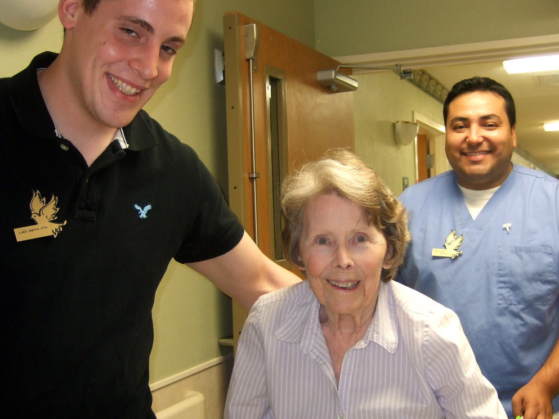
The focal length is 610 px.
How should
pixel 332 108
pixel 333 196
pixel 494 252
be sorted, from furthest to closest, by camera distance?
pixel 332 108, pixel 494 252, pixel 333 196

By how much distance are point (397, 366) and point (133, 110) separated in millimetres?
734

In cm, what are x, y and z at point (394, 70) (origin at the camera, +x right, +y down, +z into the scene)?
(65, -79, 342)

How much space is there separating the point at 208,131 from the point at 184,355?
2.93 ft

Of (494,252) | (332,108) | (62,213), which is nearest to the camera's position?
(62,213)

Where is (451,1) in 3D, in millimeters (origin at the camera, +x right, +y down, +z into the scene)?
(910, -1102, 3184)

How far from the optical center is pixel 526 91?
19.7ft

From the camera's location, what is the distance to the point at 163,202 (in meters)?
1.27

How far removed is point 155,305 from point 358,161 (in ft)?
3.74

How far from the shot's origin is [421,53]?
3223mm

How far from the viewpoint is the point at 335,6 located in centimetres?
348

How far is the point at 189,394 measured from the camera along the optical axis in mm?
2344

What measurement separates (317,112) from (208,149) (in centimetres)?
79

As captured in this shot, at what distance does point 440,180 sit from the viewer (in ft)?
6.45

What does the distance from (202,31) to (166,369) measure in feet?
4.33

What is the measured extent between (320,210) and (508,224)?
2.34 feet

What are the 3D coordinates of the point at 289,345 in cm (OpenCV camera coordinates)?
(2, 29, 133)

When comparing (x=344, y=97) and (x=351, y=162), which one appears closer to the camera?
(x=351, y=162)

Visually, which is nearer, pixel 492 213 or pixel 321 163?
pixel 321 163

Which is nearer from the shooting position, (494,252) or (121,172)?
(121,172)

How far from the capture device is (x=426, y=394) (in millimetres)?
1227

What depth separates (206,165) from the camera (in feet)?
8.24

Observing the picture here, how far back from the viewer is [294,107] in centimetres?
283
